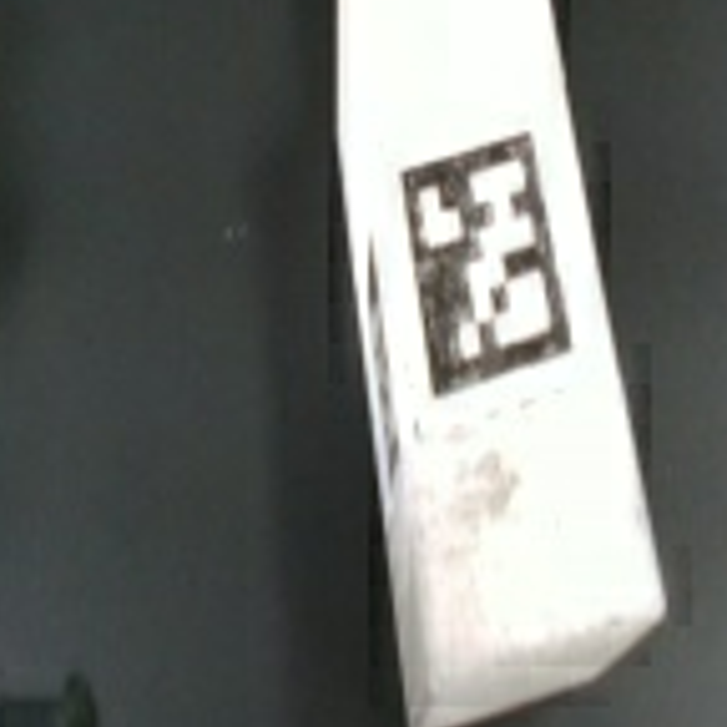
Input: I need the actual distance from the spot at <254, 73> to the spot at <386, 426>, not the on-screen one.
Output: The straight-line distance between the spot at <254, 73> and the spot at <386, 426> is 5.3 centimeters.
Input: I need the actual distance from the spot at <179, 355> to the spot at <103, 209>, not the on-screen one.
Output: The straight-line distance between the spot at <179, 355> and the spot at <103, 209> is 2.1 centimeters.
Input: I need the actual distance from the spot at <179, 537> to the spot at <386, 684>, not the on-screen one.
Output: The straight-line distance between the spot at <179, 537> and the spot at <386, 684> is 3.6 centimeters.
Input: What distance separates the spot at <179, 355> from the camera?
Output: The distance from the camera to the spot at <179, 355> is 13.7 centimeters.
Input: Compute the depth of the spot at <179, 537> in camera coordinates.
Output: The camera is separated from the spot at <179, 537> by 13.0 centimeters.
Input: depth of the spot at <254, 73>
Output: In camera coordinates, the spot at <254, 73> has a depth of 14.9 centimeters.
